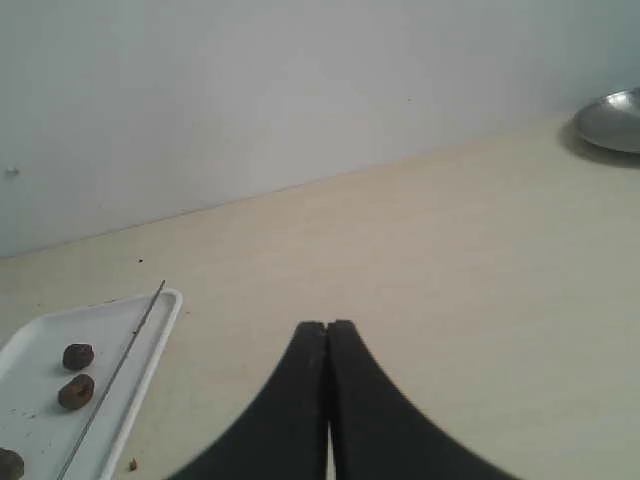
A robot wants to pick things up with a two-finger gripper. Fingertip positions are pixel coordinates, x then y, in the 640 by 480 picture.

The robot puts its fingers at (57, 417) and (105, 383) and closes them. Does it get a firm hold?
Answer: Yes

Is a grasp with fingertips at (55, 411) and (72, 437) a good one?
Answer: No

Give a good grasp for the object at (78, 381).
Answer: [[48, 401], [112, 395]]

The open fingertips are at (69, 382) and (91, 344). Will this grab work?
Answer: Yes

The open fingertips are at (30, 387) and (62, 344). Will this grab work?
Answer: No

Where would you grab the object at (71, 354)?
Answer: [[62, 382], [99, 342]]

